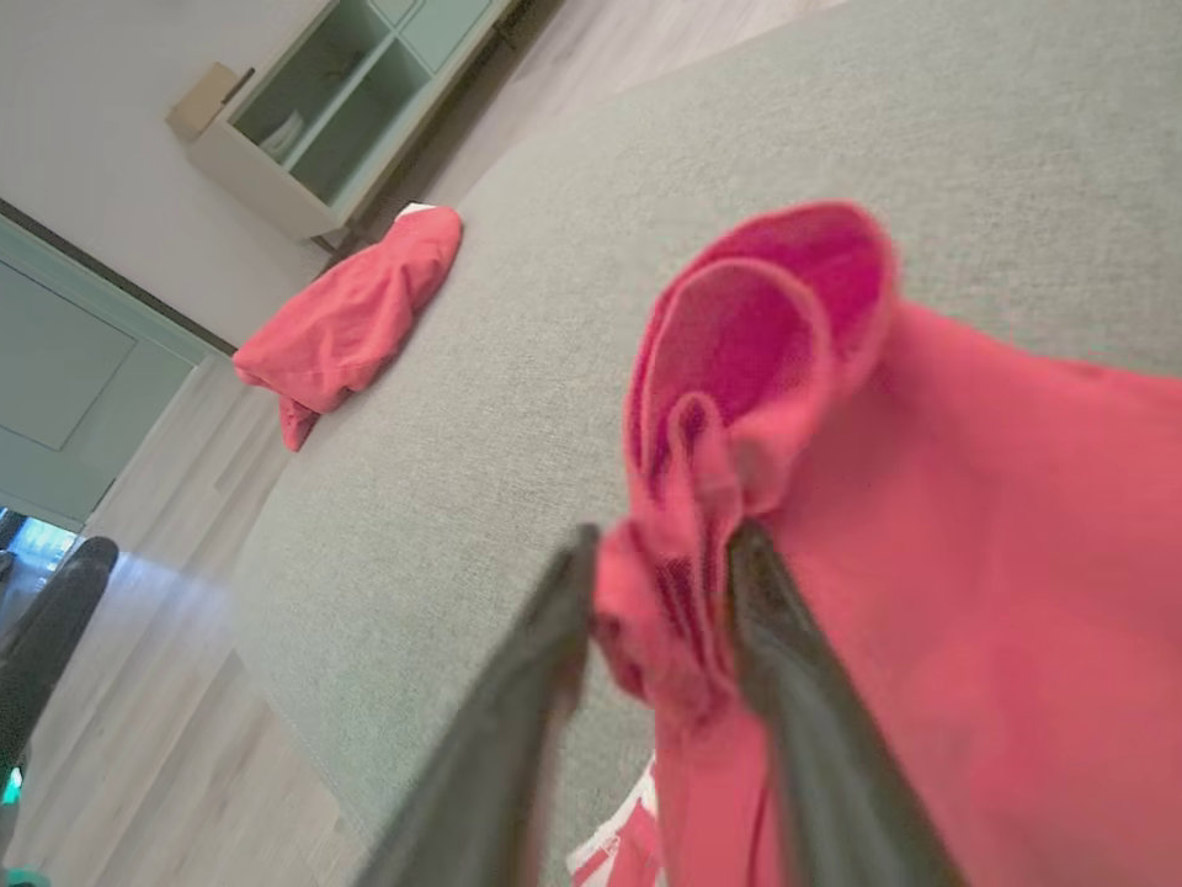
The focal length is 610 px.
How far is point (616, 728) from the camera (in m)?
0.185
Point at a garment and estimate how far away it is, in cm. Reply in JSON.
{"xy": [329, 340], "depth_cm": 40.5}
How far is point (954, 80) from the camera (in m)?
0.216
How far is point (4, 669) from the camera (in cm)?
17.8
